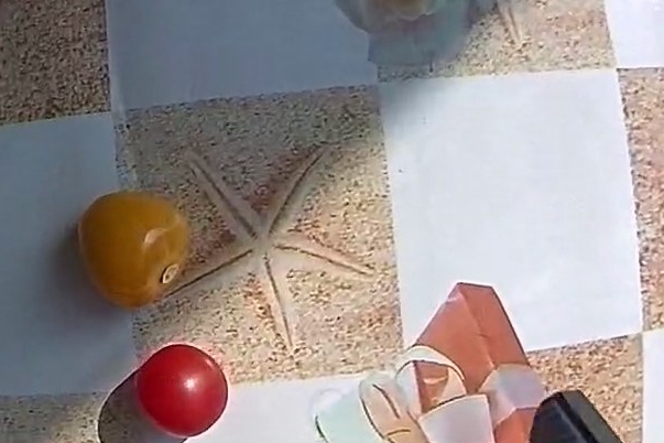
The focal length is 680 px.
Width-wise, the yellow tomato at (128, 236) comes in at 2.3 cm.
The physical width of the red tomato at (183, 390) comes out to 2.0 cm.
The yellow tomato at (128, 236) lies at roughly 13.7 cm from the camera.
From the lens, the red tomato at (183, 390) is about 13.8 cm away.
